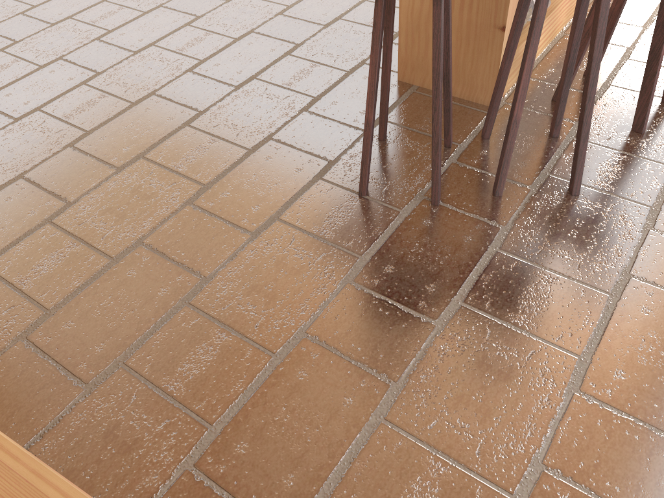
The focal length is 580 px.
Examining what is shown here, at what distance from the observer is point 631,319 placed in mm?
1892

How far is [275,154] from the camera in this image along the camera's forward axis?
265 cm

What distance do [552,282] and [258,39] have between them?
2342mm

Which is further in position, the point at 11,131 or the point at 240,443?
the point at 11,131

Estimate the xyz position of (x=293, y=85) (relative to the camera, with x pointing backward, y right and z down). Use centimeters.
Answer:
(-306, -21, -87)

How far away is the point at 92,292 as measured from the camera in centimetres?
213

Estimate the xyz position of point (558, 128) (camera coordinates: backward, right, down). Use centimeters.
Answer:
(-255, 101, -54)

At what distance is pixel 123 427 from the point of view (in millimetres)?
1737

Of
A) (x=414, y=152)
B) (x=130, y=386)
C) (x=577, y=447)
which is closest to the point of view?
(x=577, y=447)

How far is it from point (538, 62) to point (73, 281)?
8.27ft

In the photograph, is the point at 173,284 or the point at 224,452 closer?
the point at 224,452

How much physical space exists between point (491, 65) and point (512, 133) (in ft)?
2.12

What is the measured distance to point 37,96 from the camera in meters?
3.15

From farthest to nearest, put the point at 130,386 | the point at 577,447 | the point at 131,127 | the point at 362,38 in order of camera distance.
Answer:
the point at 362,38 > the point at 131,127 > the point at 130,386 > the point at 577,447

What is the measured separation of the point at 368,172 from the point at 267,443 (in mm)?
1158

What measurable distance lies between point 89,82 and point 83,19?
90cm

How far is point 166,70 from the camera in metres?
3.27

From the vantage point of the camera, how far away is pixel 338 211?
235cm

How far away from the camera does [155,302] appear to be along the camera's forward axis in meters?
2.07

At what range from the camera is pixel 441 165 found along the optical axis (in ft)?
8.24

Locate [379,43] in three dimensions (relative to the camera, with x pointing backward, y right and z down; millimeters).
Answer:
(-1993, 165, -713)

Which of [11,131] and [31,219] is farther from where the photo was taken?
[11,131]

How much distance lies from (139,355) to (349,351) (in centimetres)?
70
